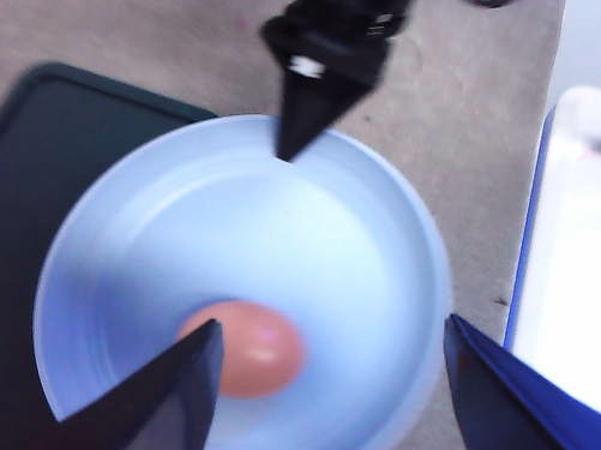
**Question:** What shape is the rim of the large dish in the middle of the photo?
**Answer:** The rim of the dish is round.

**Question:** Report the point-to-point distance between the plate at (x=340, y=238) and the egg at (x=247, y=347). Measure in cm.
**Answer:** roughly 7.8 cm

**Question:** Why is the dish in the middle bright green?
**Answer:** It isn't green; it's pale blue.

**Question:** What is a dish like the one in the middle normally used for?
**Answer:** It is normally used for holding or serving food.

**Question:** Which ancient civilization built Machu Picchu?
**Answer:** The Inca

